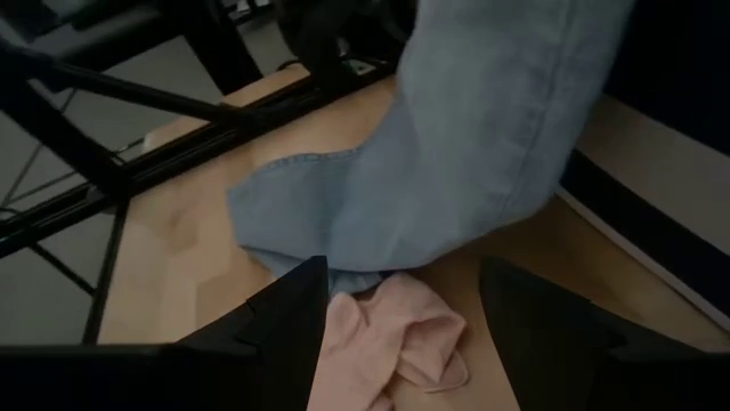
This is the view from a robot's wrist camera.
Relative to the claw's center line in the wrist camera, how far up or down is the pink garment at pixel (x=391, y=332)?
down: 13.5 centimeters
What distance lies between the denim and the tips of the gripper?
~12.8 centimeters
Say the depth of the pink garment.
~28.6 centimeters
